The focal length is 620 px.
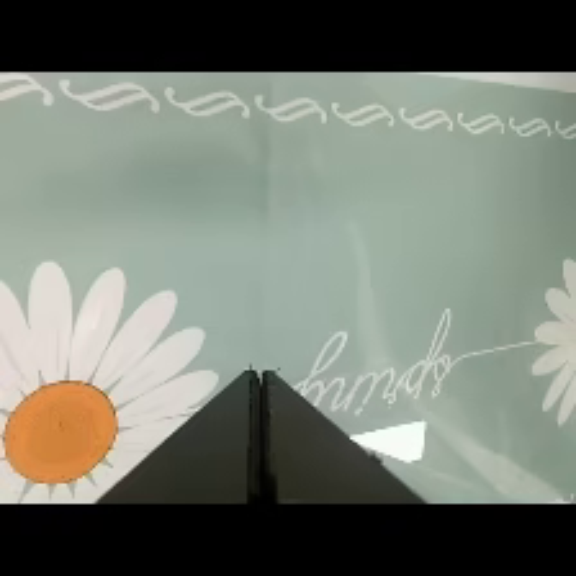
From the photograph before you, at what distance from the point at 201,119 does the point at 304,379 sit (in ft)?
0.370

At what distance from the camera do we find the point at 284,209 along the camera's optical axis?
0.782 ft

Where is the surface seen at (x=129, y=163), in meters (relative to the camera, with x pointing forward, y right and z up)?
(0.204, -0.046, 0.045)

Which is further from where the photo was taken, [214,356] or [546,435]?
[546,435]

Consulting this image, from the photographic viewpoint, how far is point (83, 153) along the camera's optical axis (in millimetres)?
196

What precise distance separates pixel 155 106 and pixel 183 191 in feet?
0.097

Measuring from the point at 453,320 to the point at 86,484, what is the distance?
183 mm

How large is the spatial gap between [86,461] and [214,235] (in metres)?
0.092

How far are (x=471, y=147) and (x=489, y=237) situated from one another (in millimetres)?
46

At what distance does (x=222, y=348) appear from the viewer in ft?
0.773

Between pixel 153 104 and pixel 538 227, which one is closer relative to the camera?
pixel 153 104

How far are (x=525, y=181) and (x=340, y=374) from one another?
0.454 ft

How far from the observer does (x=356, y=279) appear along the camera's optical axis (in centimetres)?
26.3

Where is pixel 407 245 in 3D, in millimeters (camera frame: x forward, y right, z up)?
(275, 62, 23)

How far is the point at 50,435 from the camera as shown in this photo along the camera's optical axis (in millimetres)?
208

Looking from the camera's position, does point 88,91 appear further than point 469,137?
No

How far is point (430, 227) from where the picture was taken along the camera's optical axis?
0.280 metres

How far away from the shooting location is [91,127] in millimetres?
196

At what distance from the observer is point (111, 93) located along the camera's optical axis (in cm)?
19.7

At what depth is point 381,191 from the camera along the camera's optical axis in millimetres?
261

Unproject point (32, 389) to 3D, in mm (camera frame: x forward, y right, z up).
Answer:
(202, -77, -30)
